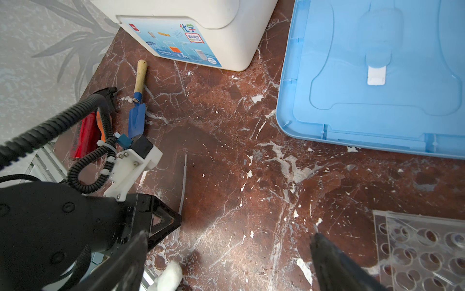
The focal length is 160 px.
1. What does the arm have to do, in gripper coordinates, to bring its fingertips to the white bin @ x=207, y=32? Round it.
You'd move 0.02 m to the left, 0.12 m up and 0.23 m forward.
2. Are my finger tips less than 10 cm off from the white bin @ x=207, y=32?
No.
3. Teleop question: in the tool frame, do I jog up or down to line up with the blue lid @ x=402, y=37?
To aim directly at the blue lid @ x=402, y=37, the end effector must shift, in its own frame, up.
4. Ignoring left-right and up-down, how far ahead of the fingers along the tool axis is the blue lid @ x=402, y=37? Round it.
About 0.20 m along the axis.
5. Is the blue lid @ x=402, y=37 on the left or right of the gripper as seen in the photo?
Right for the blue lid @ x=402, y=37.
